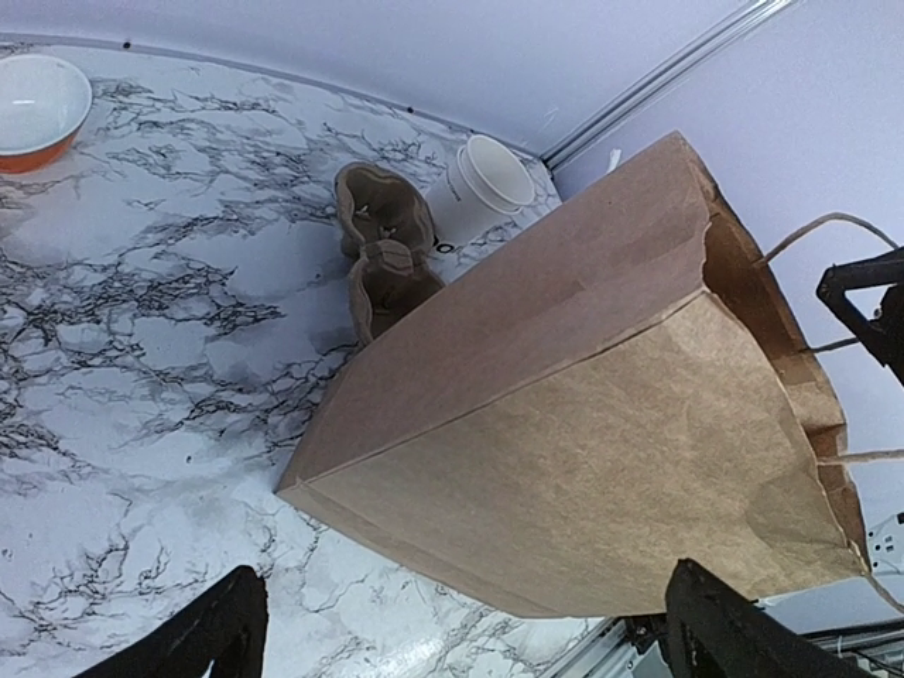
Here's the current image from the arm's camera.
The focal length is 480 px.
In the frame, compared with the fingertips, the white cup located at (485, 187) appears higher.
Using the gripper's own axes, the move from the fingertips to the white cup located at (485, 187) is 0.020 meters right, 0.046 meters up and 0.385 meters forward.
